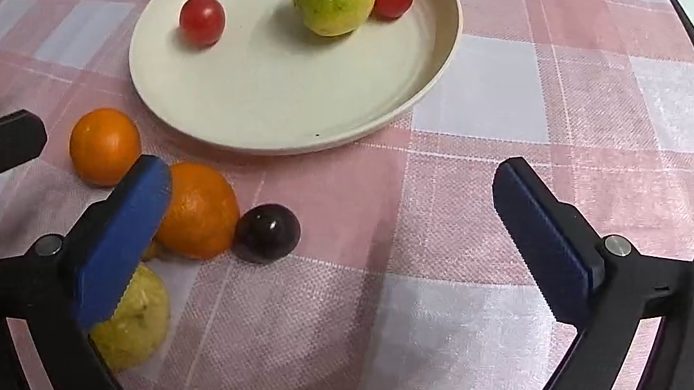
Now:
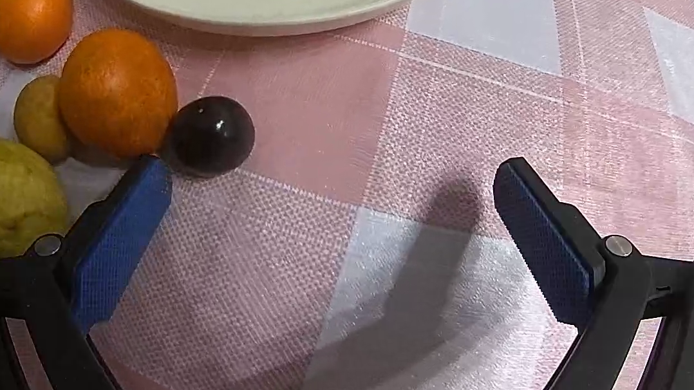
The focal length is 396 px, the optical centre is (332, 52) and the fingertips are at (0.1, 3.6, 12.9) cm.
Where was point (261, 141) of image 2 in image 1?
[305, 233]
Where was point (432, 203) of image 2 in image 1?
[442, 263]
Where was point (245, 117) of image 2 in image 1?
[292, 217]
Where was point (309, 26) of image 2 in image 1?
[337, 142]
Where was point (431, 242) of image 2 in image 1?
[444, 293]
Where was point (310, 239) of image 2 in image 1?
[349, 300]
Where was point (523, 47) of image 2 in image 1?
[513, 125]
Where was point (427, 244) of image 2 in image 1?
[441, 294]
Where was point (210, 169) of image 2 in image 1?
[269, 257]
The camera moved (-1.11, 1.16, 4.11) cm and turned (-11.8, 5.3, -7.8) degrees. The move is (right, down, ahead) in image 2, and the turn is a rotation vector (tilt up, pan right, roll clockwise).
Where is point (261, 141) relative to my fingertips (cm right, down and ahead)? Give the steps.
Match in image 1: (305, 233)
Lens distortion: too large to triangulate
Estimated depth ≈ 12.7 cm
Right of the camera = (x - centre x) · depth / focal length = (261 - 332) · 12.7 / 396 = -2.3 cm
Down from the camera = (y - centre y) · depth / focal length = (141 - 52) · 12.7 / 396 = 2.9 cm
From the fingertips = (right, down, depth) - fingertips = (-2.3, 2.9, 12.7) - (0.1, 3.6, 12.9) = (-2.4, -0.7, -0.2) cm
Between the fingers? maybe
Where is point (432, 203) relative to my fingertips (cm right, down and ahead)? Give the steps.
Match in image 1: (442, 263)
Lens distortion: too large to triangulate
Estimated depth ≈ 11.9 cm
Right of the camera ≈ 3.3 cm
Down from the camera ≈ 4.9 cm
From the fingertips = (right, down, depth) - fingertips = (3.3, 4.9, 11.9) - (0.1, 3.6, 12.9) = (3.2, 1.3, -1.0) cm
Between the fingers? maybe
